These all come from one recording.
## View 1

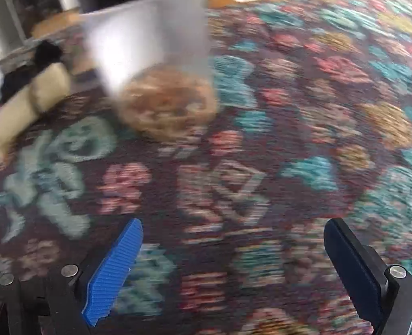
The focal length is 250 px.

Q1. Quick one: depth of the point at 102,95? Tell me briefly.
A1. 0.240 m.

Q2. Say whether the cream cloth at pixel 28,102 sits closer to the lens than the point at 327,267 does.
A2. No

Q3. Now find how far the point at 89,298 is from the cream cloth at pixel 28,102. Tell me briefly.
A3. It's about 0.228 m.

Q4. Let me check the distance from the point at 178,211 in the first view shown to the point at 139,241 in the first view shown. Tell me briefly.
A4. Roughly 0.040 m in a straight line.

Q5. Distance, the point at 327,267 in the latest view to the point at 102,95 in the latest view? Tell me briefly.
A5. approx 0.249 m

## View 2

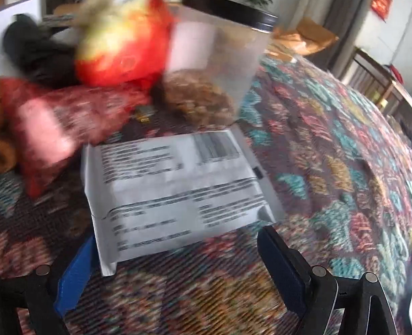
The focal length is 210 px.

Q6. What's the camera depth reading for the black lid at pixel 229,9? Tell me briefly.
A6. It's about 0.123 m away.

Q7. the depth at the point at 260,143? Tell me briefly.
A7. Depth: 0.225 m.

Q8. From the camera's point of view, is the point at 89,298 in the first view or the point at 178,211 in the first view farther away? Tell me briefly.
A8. The point at 178,211 in the first view is deeper.

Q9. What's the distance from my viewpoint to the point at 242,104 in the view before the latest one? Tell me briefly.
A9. Roughly 0.197 m from the viewpoint.

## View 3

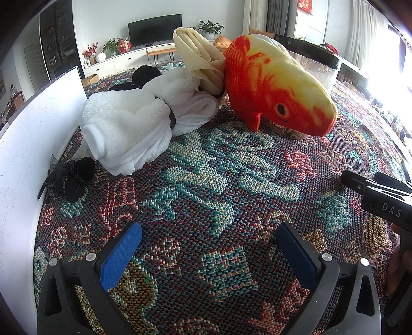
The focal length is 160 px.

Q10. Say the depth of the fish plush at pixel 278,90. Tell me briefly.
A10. That's 0.079 m.

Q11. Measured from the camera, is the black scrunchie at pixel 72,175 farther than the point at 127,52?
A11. No

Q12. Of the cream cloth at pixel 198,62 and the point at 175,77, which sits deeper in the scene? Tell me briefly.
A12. The point at 175,77.

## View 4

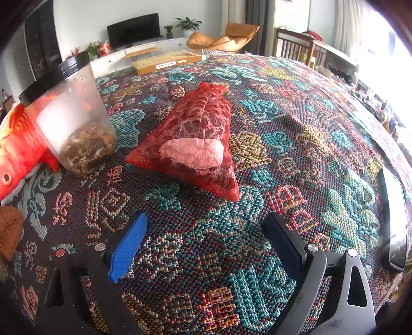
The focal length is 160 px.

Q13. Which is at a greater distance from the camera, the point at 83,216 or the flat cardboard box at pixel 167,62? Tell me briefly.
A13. That's the flat cardboard box at pixel 167,62.

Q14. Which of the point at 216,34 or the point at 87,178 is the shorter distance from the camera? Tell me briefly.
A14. The point at 87,178 is nearer the lens.

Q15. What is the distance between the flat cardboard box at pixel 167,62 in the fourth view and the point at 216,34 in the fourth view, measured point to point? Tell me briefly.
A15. Around 2.634 m.

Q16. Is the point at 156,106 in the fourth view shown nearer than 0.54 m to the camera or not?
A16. Yes

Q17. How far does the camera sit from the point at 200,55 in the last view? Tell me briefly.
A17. I'd estimate 0.365 m.

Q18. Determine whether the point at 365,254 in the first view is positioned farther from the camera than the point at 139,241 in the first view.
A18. No

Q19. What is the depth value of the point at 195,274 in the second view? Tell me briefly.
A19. About 0.124 m from the camera.

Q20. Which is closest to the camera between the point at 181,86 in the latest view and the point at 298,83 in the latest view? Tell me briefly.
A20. Looks like the point at 181,86 in the latest view.

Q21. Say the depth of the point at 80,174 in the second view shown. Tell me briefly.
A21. That's 0.143 m.

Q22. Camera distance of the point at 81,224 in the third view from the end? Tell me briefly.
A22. It's 0.121 m away.

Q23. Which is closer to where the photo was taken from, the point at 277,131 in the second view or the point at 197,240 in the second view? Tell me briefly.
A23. The point at 197,240 in the second view is the nearer one.

